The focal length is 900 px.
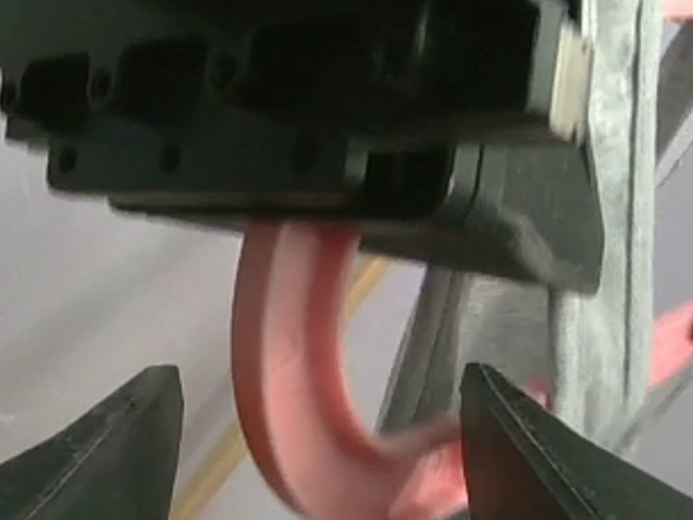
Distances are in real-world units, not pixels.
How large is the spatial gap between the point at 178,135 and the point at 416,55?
1.29 inches

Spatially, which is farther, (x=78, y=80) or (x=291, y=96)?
(x=78, y=80)

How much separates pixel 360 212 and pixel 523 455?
35 mm

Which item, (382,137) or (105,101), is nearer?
(382,137)

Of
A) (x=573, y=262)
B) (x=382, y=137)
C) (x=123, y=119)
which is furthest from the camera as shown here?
(x=573, y=262)

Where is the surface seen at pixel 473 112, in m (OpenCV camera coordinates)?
(0.010, -0.012, 0.071)

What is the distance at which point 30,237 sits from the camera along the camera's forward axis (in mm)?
503

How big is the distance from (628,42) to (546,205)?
6.7cm

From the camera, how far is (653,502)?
0.285ft

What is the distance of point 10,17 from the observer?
0.364ft

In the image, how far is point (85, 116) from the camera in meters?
0.105

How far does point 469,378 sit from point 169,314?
18.82 inches

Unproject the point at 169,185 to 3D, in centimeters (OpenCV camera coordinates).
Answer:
(-1.9, -0.8, 9.4)

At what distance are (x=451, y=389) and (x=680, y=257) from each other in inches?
25.96

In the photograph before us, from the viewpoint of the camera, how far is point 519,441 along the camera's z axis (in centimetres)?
10.5

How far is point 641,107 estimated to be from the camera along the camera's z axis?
0.176 meters

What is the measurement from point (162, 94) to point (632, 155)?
0.112 meters

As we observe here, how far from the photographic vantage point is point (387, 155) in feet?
0.278

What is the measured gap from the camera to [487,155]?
8.7 centimetres

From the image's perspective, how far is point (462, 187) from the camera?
84mm

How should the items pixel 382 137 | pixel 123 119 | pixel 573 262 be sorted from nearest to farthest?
pixel 382 137, pixel 123 119, pixel 573 262

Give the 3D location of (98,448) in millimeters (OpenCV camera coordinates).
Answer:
(-28, 22, 101)
